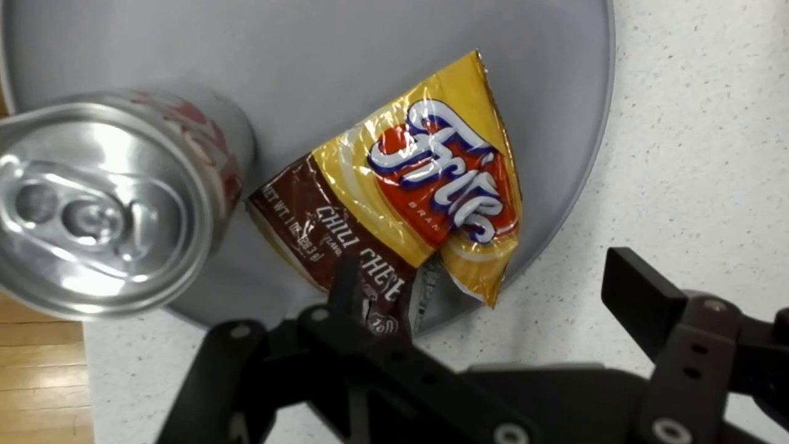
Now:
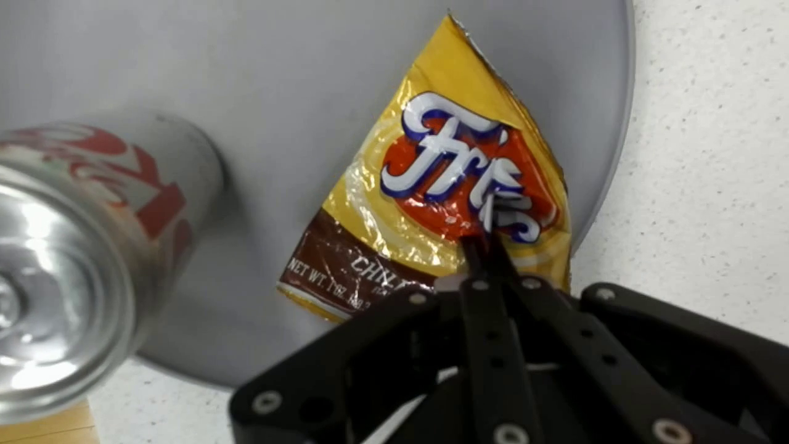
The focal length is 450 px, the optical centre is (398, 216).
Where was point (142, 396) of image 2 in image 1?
[133, 330]
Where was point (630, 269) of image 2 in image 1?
[587, 277]
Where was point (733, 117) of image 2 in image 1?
[690, 155]
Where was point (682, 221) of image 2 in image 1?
[637, 241]
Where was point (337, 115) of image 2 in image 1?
[351, 100]
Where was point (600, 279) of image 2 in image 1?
[561, 281]
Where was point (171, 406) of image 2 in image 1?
[158, 344]
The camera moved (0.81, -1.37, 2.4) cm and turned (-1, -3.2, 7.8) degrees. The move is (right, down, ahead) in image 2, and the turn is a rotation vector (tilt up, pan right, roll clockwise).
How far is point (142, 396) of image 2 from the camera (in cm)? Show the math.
In image 1: (133, 330)
Lens distortion: small
With the camera's turn undone = (133, 330) rotated by (1, 3.2, -7.8) degrees = (183, 350)
Disparity in y = 350 - 396 = -46 px
Pixels from centre = 350 - 216 = 134 px
Depth = (focal length * move down - pixels from centre * move ahead) / disparity = (450 * (-1.37) - 134 * 2.4) / (-46) = (-616.5 - 321.6) / (-46) = -938.1 / (-46) = 20.4 cm
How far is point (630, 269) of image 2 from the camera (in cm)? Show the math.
In image 1: (587, 277)
Lens distortion: small
With the camera's turn undone = (587, 277) rotated by (1, 3.2, -7.8) degrees = (623, 242)
Disparity in y = 242 - 269 = -27 px
Pixels from centre = 242 - 216 = 26 px
Depth = (focal length * move down - pixels from centre * move ahead) / disparity = (450 * (-1.37) - 26 * 2.4) / (-27) = (-616.5 - 62.4) / (-27) = -678.9 / (-27) = 25.1 cm
